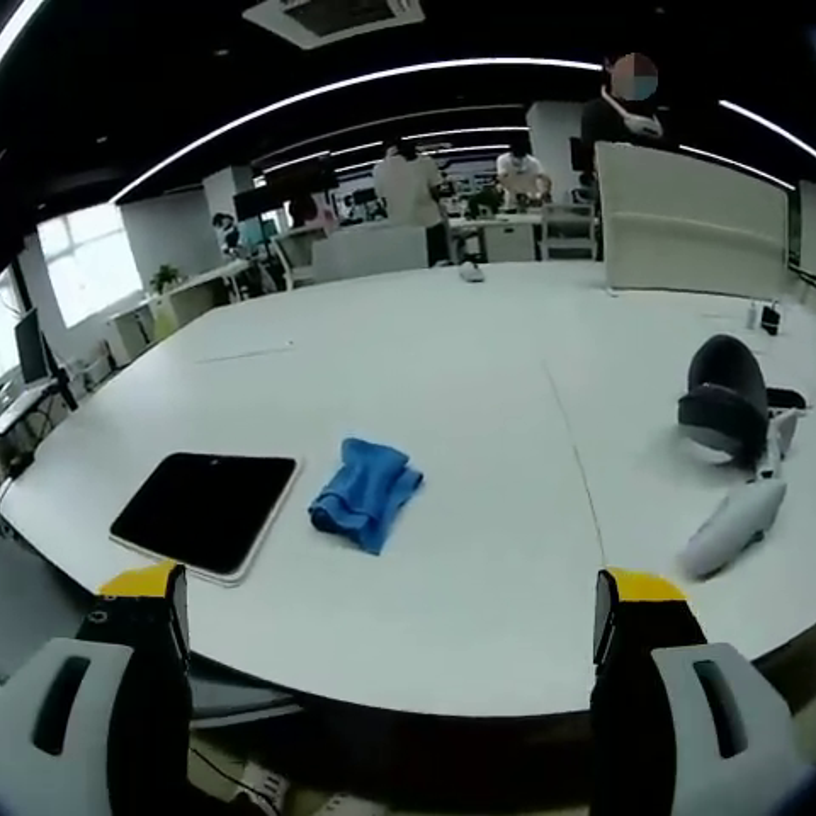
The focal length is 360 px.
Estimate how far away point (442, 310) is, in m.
0.712
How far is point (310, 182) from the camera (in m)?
2.410
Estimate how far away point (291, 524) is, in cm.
30.4
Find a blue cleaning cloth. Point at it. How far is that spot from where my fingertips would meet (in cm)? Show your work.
Where the fingertips would meet: pixel (404, 560), depth ~ 12.8 cm
Blue cleaning cloth: pixel (374, 483), depth ~ 30.7 cm
Ahead = object depth - fingertip depth = 30.7 - 12.8 = 17.9 cm
Right of the fingertips ~ -1.1 cm
Down from the fingertips ~ 0.5 cm
Total distance = sqrt(ahead**2 + right**2 + down**2) = sqrt(17.9**2 + (-1.1)**2 + 0.5**2) = 17.9 cm
